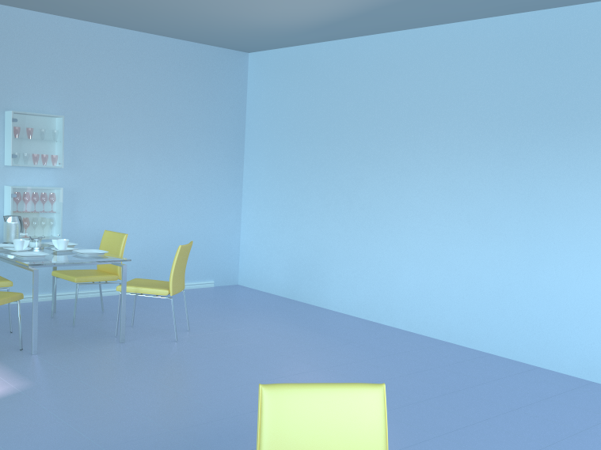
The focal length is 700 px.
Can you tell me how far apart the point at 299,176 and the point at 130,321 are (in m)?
2.25

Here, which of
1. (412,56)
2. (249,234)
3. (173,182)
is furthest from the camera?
(249,234)

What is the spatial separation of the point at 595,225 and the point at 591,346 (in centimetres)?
80

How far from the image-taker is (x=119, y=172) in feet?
21.7

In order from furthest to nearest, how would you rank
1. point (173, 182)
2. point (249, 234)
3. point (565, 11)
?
point (249, 234) > point (173, 182) > point (565, 11)

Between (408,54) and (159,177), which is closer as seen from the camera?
(408,54)

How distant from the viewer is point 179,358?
15.0 ft

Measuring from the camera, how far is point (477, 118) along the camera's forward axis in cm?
536

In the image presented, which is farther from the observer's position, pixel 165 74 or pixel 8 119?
pixel 165 74

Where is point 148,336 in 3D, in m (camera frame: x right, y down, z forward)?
(-1.12, 0.82, 5.12)

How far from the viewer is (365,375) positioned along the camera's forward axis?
4439 millimetres

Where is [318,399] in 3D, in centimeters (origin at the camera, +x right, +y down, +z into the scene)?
(5, 46, 184)

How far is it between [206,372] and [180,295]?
2.63 metres

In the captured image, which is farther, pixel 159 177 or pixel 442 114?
pixel 159 177

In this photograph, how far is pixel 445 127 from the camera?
18.3 feet

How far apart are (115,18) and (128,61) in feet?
1.81

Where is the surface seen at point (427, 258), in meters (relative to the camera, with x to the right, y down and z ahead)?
(1.02, 0.27, 5.66)

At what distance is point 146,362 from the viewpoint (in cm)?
444

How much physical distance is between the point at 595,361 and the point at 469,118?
1999 millimetres

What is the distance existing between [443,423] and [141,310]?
3.23m

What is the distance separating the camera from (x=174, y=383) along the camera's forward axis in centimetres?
405

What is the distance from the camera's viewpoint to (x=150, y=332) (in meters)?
5.25

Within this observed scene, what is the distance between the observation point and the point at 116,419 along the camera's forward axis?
3.41 meters
